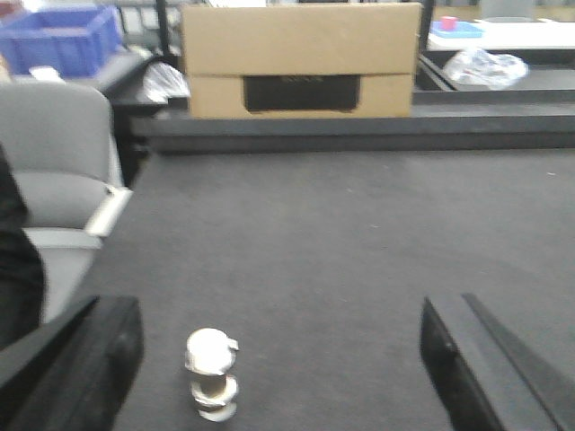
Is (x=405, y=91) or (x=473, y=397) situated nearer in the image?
(x=473, y=397)

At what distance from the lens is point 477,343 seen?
0.088 m

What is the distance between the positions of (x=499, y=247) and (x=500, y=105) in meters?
0.693

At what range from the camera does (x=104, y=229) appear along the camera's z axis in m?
0.963

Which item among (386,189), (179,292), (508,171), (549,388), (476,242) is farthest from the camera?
(508,171)

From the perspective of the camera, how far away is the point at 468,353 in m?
0.086

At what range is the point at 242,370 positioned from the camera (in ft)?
1.609

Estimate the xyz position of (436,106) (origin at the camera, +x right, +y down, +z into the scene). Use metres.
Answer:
(0.426, -0.244, 1.201)

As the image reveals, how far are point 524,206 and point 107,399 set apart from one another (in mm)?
838

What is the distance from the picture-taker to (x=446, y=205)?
79.0 centimetres

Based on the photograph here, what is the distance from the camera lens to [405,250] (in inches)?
26.65

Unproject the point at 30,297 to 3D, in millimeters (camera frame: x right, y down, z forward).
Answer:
(-421, 172, 768)

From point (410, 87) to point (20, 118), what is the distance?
0.971m

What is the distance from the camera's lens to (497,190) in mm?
836

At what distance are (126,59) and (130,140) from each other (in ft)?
1.634

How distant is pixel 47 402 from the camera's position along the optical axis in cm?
7.6

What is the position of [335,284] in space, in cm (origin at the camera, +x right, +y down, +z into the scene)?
(8.0, 12.0, 61.1)

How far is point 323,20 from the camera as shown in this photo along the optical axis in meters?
0.865

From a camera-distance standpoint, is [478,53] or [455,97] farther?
[478,53]

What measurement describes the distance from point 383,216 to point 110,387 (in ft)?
2.299

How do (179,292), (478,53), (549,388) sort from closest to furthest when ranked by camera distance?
1. (549,388)
2. (179,292)
3. (478,53)

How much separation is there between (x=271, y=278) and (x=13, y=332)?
443 millimetres
